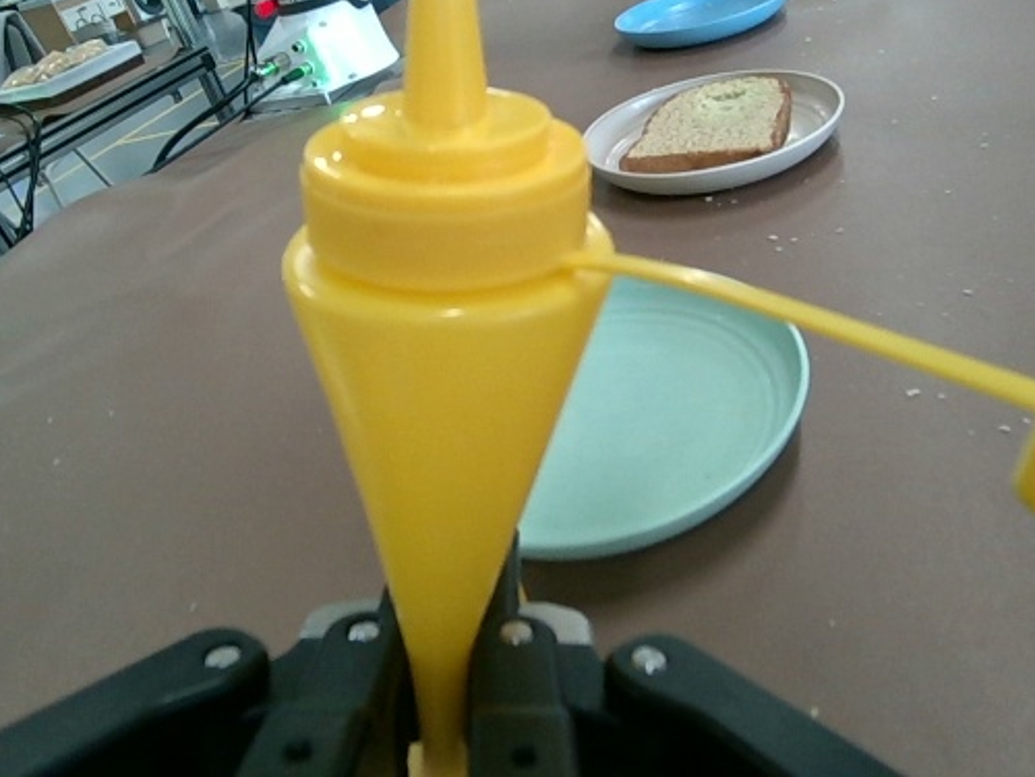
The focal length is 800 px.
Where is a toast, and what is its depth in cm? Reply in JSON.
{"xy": [723, 123], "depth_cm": 60.6}
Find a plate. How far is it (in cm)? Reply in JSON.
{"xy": [690, 384], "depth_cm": 38.5}
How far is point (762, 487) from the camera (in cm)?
32.6
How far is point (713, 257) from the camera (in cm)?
48.9
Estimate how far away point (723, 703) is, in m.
0.10
